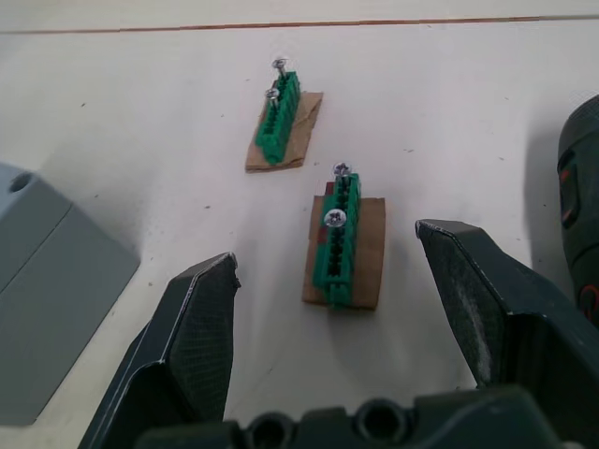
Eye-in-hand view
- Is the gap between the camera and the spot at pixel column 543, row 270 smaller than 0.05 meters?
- No
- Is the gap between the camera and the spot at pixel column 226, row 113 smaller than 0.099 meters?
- No
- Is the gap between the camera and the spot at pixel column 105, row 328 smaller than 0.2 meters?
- Yes
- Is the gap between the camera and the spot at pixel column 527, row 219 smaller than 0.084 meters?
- No
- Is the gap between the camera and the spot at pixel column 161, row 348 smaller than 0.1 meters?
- Yes
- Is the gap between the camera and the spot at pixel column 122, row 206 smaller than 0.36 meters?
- Yes
